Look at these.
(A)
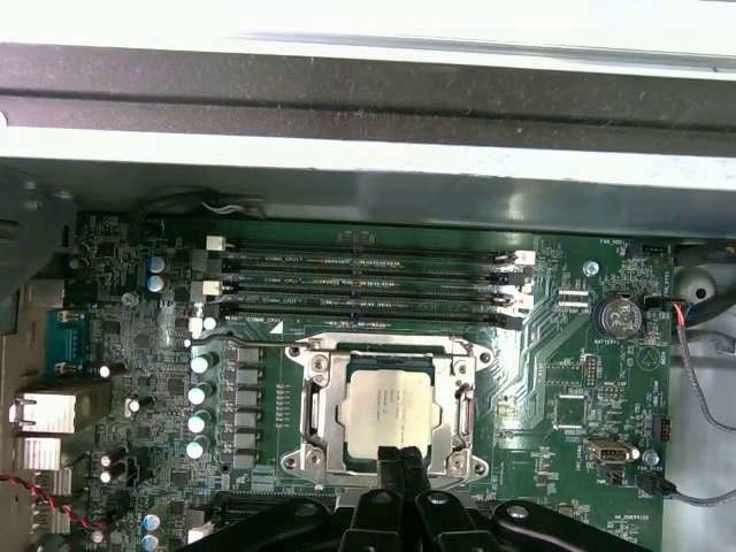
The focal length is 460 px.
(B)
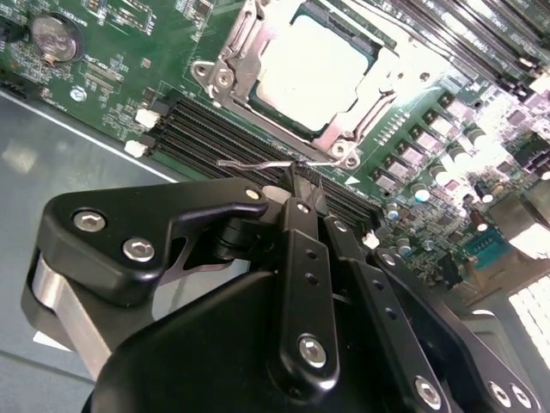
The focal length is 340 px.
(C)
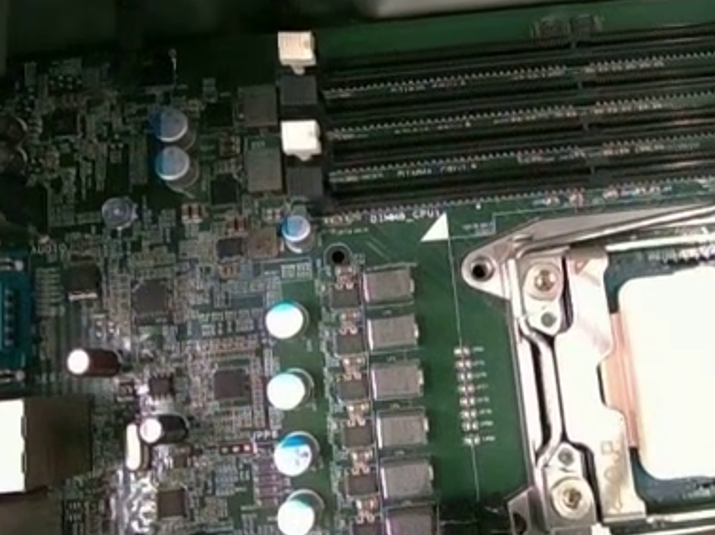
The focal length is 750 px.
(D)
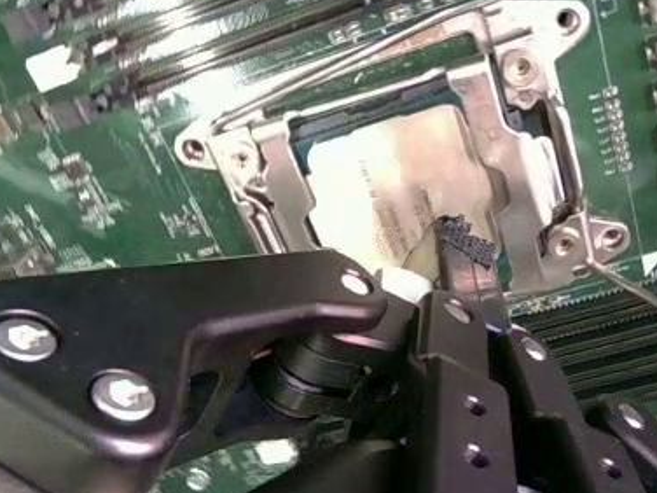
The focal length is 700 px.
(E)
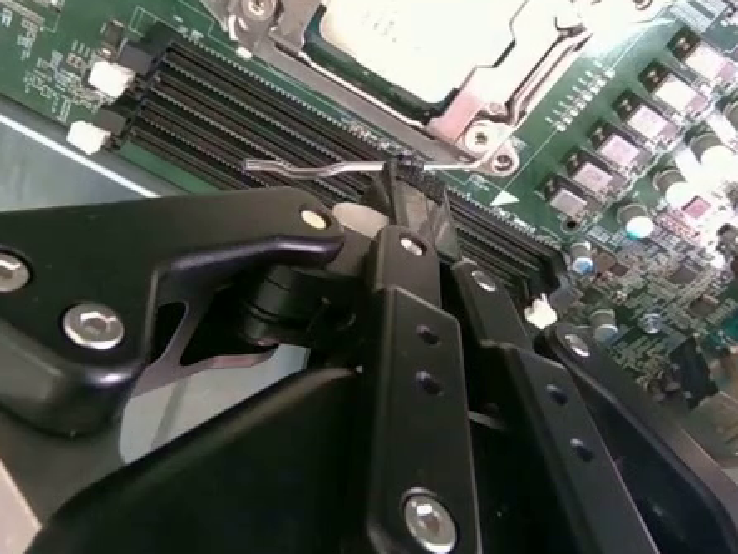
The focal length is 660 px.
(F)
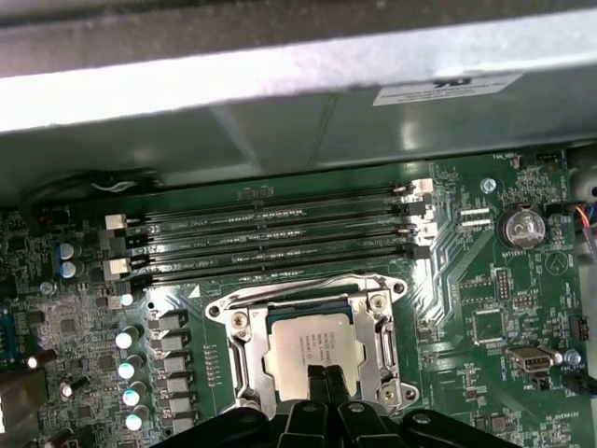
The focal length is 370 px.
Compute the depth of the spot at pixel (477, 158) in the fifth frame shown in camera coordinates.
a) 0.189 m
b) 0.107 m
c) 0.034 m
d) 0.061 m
a) 0.189 m
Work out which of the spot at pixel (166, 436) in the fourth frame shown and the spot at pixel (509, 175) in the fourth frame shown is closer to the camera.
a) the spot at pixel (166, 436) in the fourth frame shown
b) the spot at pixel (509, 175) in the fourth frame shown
a) the spot at pixel (166, 436) in the fourth frame shown
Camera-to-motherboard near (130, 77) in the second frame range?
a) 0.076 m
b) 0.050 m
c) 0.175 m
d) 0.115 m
c) 0.175 m
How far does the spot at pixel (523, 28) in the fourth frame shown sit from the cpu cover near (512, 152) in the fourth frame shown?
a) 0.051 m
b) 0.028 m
b) 0.028 m
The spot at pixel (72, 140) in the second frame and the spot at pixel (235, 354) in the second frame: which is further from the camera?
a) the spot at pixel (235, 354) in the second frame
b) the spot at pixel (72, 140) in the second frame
b) the spot at pixel (72, 140) in the second frame
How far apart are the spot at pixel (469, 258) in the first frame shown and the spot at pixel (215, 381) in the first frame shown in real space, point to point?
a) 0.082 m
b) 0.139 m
b) 0.139 m
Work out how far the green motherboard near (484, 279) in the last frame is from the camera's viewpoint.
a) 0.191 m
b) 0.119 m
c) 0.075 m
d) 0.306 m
a) 0.191 m
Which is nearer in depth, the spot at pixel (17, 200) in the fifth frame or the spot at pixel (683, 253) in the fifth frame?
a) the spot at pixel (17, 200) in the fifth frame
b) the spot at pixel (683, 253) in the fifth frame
a) the spot at pixel (17, 200) in the fifth frame
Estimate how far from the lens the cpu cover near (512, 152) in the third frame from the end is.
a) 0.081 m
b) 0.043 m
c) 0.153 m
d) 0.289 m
c) 0.153 m
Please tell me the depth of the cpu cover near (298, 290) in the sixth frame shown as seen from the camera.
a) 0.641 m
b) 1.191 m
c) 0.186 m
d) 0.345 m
c) 0.186 m
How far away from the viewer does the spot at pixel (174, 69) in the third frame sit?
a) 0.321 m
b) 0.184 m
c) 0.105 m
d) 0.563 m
b) 0.184 m
